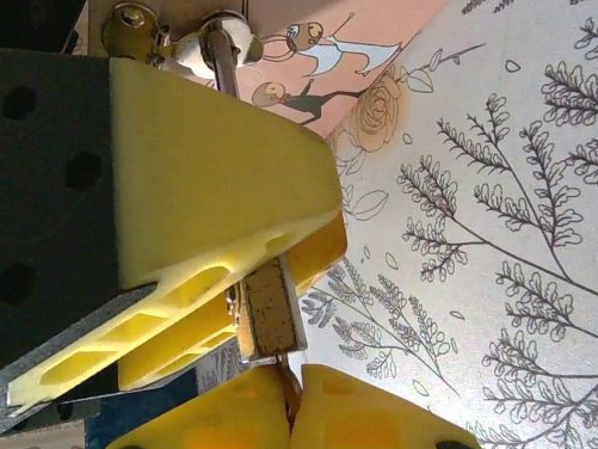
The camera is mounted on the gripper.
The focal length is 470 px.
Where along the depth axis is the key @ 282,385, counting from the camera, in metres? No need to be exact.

0.08 metres.

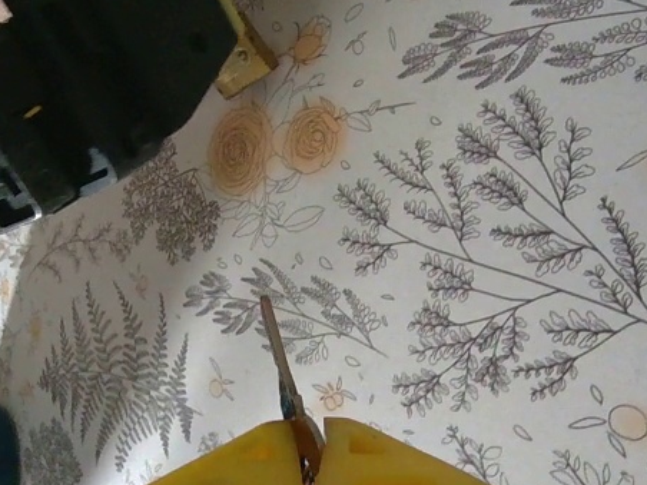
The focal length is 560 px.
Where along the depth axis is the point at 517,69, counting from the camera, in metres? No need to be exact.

0.17 metres.

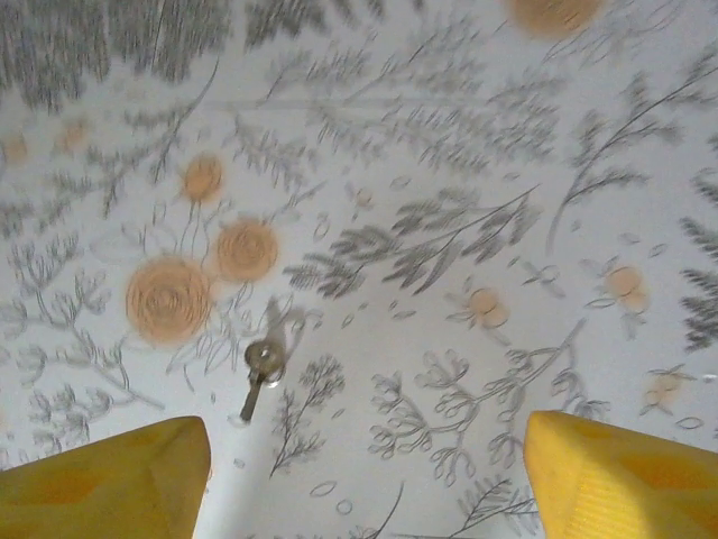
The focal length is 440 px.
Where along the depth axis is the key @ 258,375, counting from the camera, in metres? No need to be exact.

0.19 metres.

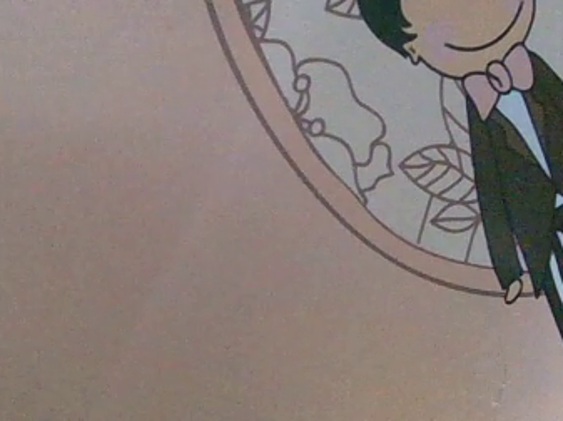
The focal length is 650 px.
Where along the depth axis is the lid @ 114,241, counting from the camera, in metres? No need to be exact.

0.08 metres.

